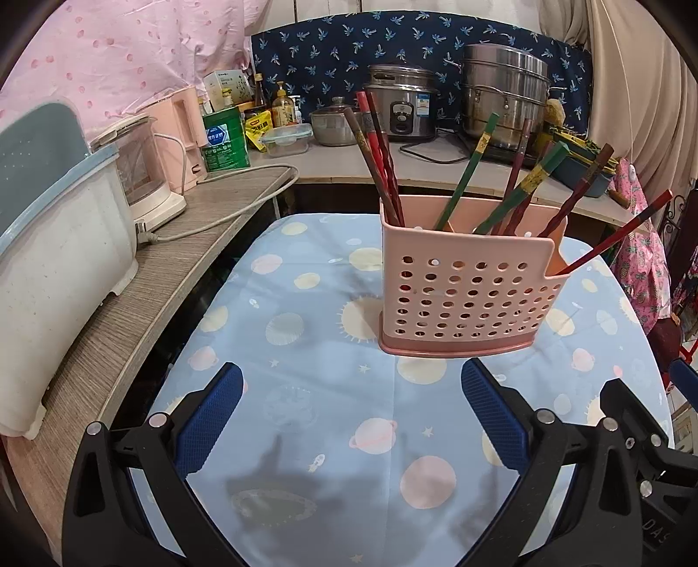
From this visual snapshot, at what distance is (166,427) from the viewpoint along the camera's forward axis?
2.31 inches

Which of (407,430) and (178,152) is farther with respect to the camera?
(178,152)

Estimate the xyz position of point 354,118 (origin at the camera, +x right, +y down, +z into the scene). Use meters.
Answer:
(0.003, -0.126, 0.179)

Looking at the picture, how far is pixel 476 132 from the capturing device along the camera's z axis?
0.643 m

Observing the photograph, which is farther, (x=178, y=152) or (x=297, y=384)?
(x=178, y=152)

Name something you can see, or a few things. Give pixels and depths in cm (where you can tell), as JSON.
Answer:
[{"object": "wooden shelf", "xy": [134, 286], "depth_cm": 28.1}, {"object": "white bin", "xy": [57, 262]}, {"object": "rice cooker", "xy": [406, 105], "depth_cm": 65.9}, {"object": "pink perforated utensil holder", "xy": [469, 288], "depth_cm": 19.9}, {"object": "counter", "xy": [349, 162], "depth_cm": 62.7}]

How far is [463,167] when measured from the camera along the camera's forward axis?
1.948ft

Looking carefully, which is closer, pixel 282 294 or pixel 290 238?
pixel 282 294

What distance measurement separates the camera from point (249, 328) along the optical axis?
304mm

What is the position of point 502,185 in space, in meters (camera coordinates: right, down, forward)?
(0.352, -0.224, 0.517)

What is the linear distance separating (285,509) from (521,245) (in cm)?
27.9

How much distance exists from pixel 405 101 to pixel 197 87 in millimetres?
719

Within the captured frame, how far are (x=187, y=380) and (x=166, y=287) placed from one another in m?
0.117

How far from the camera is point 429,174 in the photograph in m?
0.546

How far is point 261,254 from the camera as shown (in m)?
0.414

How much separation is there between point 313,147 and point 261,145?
192 mm

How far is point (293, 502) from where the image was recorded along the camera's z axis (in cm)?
16.3

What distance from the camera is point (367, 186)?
61.5 centimetres
